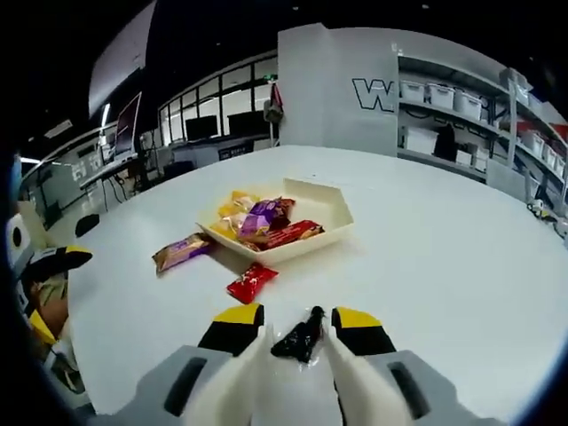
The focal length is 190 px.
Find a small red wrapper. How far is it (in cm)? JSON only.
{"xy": [247, 286], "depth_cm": 16.0}
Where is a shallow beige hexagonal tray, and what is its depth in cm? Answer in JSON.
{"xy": [320, 203], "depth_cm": 31.9}
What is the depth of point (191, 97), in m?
3.588
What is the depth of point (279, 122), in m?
2.411
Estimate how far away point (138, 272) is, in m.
0.174
